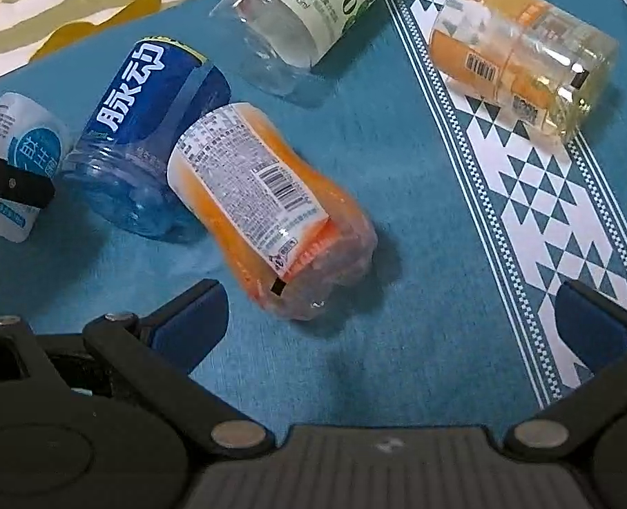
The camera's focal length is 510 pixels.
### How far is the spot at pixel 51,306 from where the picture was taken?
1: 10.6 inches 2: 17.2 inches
1

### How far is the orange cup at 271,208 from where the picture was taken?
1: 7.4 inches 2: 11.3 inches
1

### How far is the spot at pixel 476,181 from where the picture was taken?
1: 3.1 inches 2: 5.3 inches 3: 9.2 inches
3

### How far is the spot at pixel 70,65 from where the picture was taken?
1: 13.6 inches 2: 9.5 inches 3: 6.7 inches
1

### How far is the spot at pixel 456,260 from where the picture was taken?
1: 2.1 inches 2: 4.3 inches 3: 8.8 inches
3

